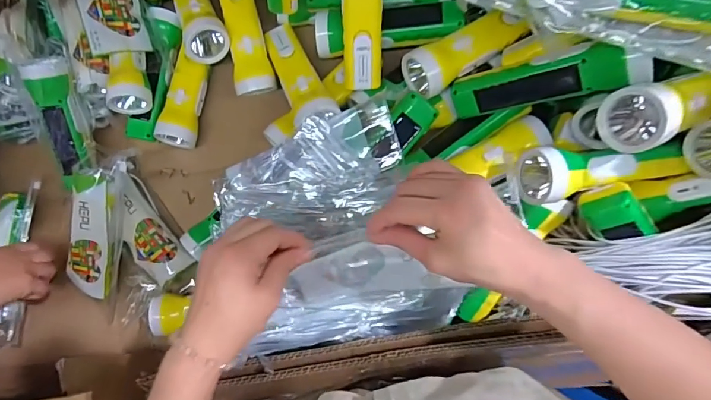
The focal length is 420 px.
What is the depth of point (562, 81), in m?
0.395
